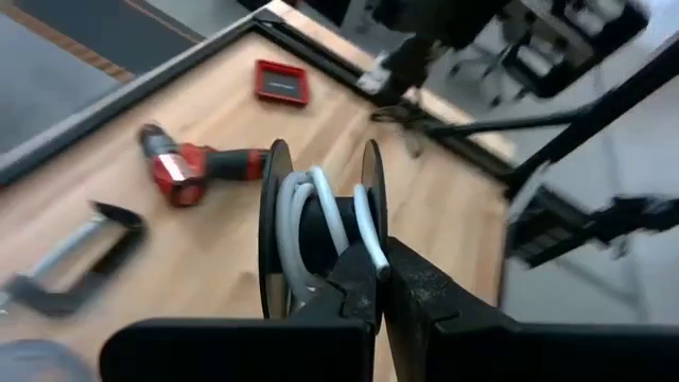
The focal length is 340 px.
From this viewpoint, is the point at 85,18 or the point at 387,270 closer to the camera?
the point at 387,270

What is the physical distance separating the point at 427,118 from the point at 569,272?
145.6 centimetres

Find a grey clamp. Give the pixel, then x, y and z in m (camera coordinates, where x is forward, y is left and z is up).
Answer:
[73,260], at (0.431, 0.340, -0.085)

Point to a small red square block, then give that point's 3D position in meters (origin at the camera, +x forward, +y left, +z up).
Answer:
(282,82), at (0.757, 0.130, 0.246)

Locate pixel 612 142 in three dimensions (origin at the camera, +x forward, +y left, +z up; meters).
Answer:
(2.747, -2.191, 0.413)

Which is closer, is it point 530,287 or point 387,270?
point 387,270

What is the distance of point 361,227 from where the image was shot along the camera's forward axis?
102mm

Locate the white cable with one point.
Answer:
(330, 211)

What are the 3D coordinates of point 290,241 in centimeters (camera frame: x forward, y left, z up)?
(11.3, 1.7, -1.6)

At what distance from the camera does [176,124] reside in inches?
23.71

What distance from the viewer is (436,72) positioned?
2516 mm

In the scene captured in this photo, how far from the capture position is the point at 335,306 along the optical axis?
0.06 meters

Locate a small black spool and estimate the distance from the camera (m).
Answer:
(317, 239), 0.117 m

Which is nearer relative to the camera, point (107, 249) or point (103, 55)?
point (107, 249)

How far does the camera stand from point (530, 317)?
150.8cm

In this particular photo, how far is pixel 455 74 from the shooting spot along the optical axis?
2.59m

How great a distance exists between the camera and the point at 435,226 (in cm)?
67.8

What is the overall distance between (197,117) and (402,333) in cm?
64.1

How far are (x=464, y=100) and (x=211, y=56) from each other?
6.855 ft

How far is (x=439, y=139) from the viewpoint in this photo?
831 millimetres

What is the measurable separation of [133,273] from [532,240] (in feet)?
2.88
